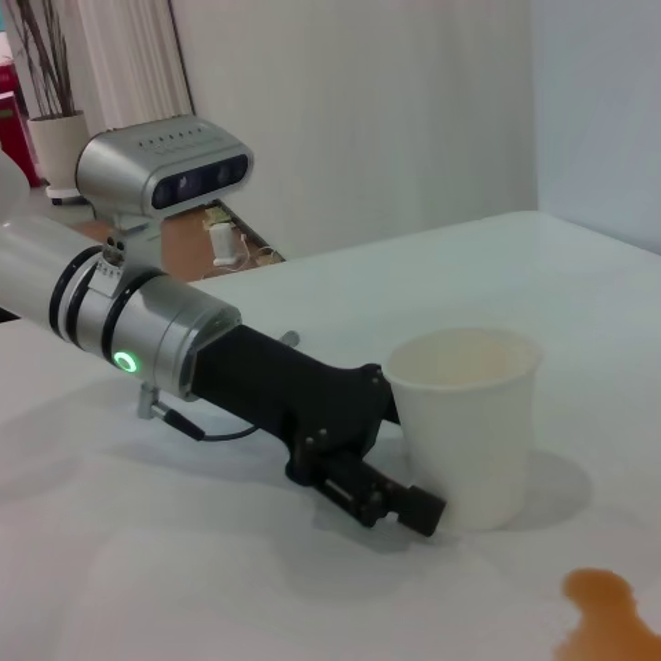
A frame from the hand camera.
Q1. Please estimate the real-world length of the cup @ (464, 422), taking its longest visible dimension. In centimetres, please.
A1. 9.7 cm

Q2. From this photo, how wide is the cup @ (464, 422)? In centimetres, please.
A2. 6.0 cm

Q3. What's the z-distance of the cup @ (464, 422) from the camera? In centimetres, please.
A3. 35.9 cm

